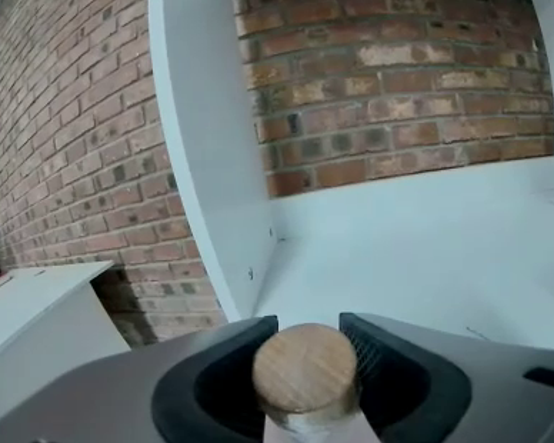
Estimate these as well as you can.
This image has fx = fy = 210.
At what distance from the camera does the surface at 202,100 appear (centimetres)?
18.8 centimeters

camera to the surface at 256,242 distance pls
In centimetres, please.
28.8 centimeters

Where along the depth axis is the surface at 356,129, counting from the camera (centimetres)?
40.1 centimeters

